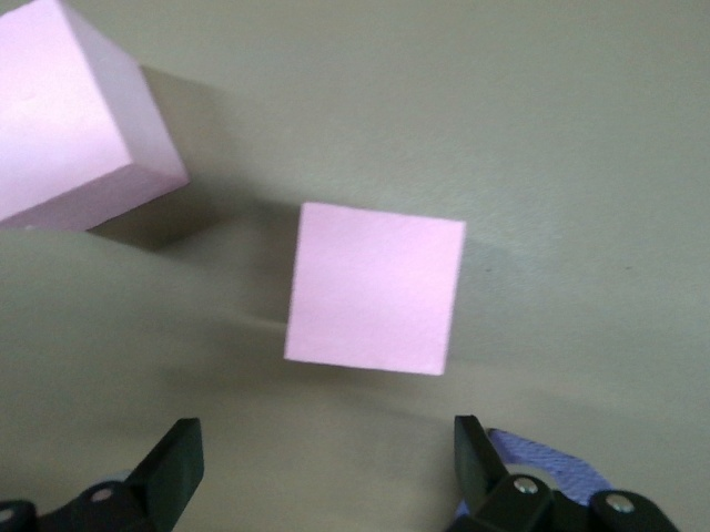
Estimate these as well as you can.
The pink block at <375, 277> sits 2.3 in from the gripper's fingertips.
